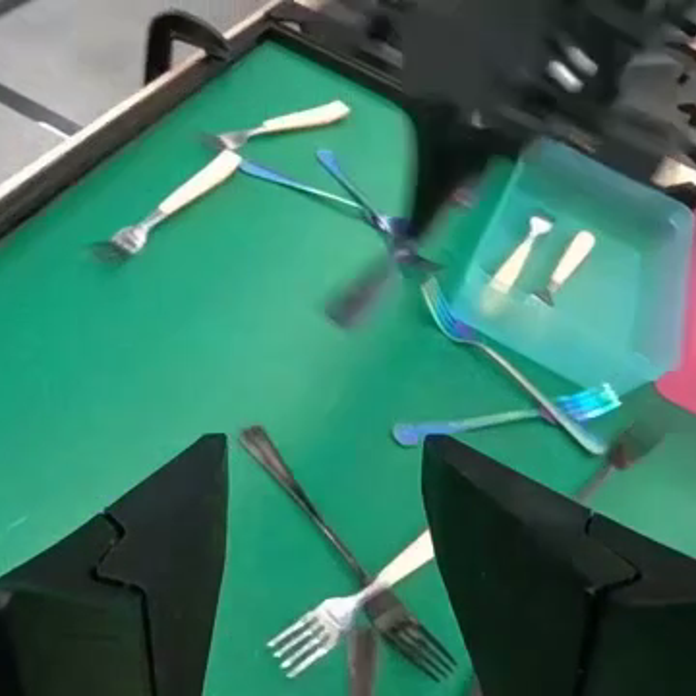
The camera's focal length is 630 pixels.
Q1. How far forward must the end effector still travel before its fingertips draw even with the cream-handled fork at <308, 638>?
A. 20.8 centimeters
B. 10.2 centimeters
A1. A.

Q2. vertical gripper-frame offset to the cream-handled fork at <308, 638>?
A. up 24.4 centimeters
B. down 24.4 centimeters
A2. B.

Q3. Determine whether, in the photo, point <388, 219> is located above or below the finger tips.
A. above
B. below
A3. A.

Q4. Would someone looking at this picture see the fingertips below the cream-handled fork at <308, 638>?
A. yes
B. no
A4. B.

